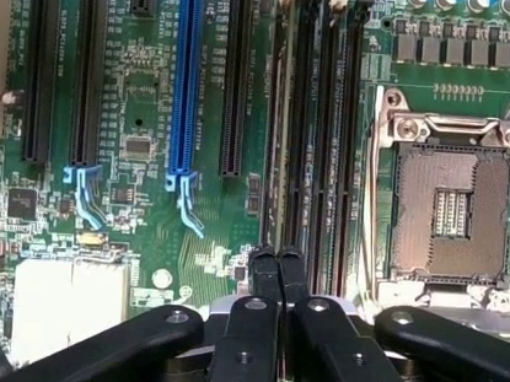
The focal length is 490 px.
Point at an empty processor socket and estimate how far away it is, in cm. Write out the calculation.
Location: (454, 213)
Opposite edges: (445, 281), (457, 146)
Apparent span = √((457 − 445)² + (281 − 146)²) = 136 px
Real span ≈ 5.7 cm
Depth = focal length × real span / apparent span = 490 × 5.7 / 136 = 20.5 cm
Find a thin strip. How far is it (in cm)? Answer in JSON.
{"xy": [275, 113], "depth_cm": 20.4}
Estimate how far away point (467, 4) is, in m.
0.208
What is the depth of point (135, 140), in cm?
20.6
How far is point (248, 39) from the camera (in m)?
0.202
